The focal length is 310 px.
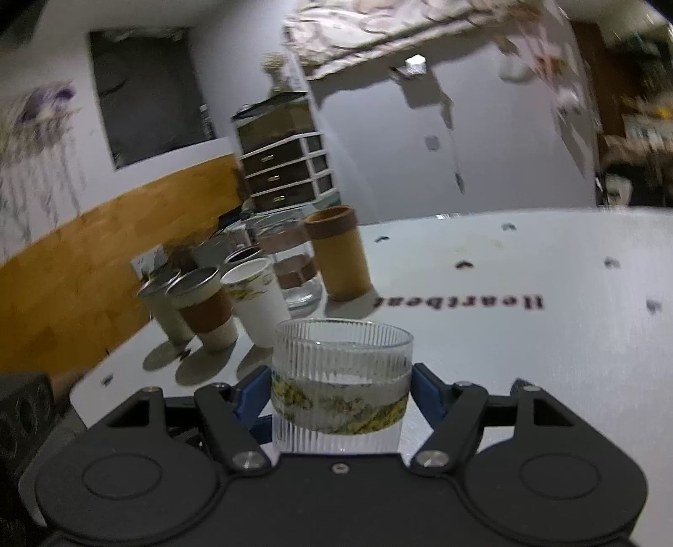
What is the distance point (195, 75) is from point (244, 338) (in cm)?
174.6

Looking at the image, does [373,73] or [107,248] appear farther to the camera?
[373,73]

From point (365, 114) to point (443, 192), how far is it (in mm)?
466

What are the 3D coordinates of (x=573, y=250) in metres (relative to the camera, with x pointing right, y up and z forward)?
(0.356, 0.063, 0.386)

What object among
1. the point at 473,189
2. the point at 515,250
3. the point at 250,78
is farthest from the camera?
the point at 250,78

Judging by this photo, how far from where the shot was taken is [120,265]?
102.4 cm

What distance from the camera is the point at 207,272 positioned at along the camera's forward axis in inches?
16.54

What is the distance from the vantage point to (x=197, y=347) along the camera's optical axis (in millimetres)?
448

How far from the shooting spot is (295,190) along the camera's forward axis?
1.25 meters

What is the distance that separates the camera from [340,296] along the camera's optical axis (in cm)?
45.5

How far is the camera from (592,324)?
0.25 metres

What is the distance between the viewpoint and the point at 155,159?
114.5cm

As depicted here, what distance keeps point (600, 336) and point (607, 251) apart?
21.6 cm

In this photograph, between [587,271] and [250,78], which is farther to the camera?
[250,78]

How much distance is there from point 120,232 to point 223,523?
4.422 feet

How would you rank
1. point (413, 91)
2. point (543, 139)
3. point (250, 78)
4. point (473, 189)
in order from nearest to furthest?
point (543, 139), point (413, 91), point (473, 189), point (250, 78)

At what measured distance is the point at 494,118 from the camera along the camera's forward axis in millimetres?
957

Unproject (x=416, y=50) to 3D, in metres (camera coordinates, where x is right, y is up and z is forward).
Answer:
(0.282, 0.935, 0.925)

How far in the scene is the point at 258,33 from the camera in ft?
3.60

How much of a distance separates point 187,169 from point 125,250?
1.684 ft

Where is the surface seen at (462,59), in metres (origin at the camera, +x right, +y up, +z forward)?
(0.448, 0.873, 0.876)

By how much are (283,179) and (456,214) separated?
2.439 ft

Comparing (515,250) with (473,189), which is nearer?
(515,250)
